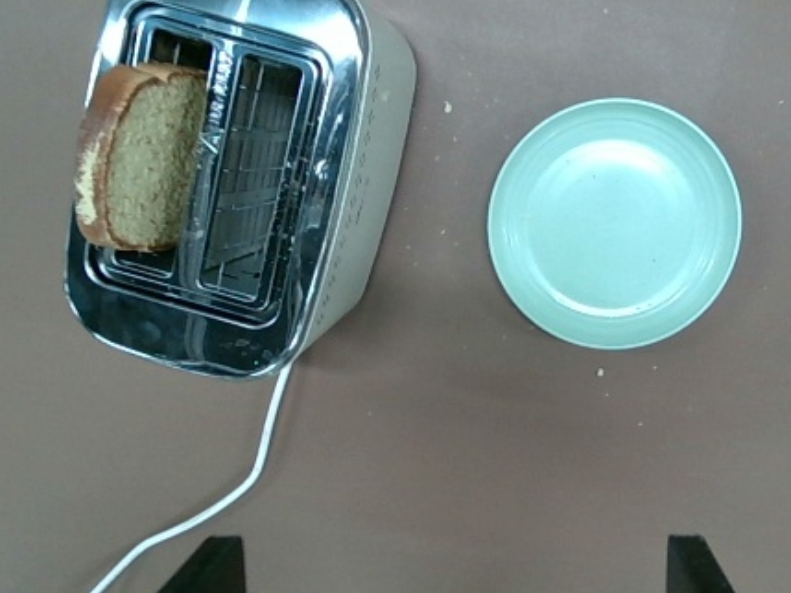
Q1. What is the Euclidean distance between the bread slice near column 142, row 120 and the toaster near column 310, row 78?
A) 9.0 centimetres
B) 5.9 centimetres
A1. A)

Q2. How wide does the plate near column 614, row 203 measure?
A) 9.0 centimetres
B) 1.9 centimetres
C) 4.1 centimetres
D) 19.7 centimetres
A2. D)

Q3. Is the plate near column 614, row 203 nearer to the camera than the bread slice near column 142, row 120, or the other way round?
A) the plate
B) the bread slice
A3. B)

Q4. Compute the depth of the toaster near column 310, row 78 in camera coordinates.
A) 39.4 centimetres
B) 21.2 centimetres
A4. A)

